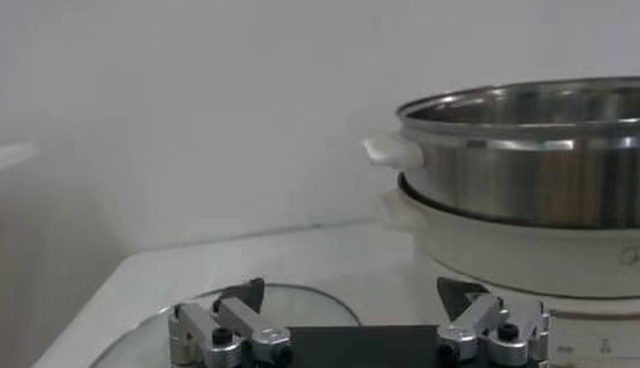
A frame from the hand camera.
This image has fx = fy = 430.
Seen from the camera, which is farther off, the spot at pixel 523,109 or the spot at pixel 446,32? the spot at pixel 446,32
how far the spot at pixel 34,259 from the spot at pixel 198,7 0.494 meters
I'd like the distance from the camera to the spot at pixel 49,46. 0.632 meters
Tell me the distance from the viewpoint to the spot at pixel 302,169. 0.716 meters
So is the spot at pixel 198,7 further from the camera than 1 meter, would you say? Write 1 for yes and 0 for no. 0
